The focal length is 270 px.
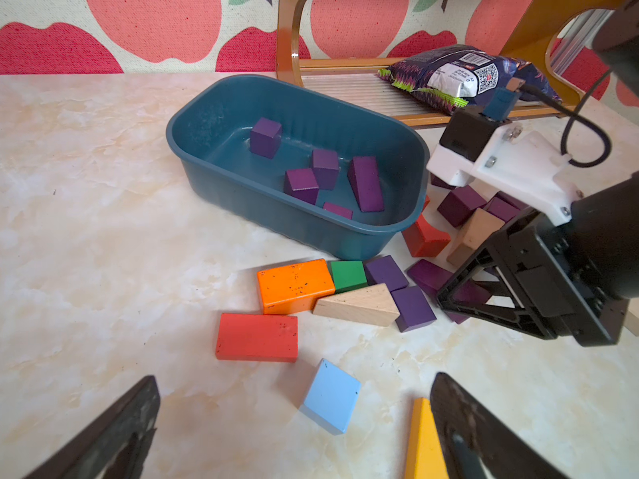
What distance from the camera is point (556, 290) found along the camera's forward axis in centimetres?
15.9

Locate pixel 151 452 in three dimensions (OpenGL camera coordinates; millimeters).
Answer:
(-106, -125, -160)

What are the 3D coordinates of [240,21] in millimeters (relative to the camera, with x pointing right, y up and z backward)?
(-132, 338, -425)

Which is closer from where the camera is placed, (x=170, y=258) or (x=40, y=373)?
(x=40, y=373)

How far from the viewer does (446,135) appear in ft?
0.63

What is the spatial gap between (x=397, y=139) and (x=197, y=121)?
0.722 ft

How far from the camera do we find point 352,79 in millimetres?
483

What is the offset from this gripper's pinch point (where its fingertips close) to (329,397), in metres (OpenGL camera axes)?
(0.016, -0.045, -0.078)

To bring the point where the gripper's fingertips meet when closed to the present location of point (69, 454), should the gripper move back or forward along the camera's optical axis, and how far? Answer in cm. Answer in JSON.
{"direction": "back", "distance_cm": 3.7}

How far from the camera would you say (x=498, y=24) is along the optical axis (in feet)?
1.93

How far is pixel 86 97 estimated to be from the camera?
0.34 m

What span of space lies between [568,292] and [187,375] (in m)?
0.23

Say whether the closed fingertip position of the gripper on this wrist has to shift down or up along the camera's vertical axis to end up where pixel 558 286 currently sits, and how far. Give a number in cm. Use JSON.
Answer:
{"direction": "up", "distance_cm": 2.5}

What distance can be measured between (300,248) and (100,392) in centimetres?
18.5

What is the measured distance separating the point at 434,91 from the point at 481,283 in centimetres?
29.1

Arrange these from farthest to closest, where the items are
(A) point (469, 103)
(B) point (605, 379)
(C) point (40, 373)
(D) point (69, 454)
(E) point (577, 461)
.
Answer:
(A) point (469, 103), (B) point (605, 379), (E) point (577, 461), (C) point (40, 373), (D) point (69, 454)

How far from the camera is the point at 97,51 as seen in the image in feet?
1.25

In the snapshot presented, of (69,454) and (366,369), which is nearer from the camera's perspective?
(69,454)

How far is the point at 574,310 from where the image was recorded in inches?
5.94

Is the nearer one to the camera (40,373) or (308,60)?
(40,373)

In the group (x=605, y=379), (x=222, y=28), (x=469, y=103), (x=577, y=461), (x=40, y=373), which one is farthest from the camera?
(x=222, y=28)

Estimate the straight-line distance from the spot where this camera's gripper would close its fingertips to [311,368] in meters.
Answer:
0.12

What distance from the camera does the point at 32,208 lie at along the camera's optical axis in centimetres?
23.2

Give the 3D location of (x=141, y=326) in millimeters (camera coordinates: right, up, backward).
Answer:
(-140, -64, -197)

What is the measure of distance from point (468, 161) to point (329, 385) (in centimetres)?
16.3

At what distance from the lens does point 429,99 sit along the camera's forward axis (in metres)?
0.43

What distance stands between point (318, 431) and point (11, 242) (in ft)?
0.98
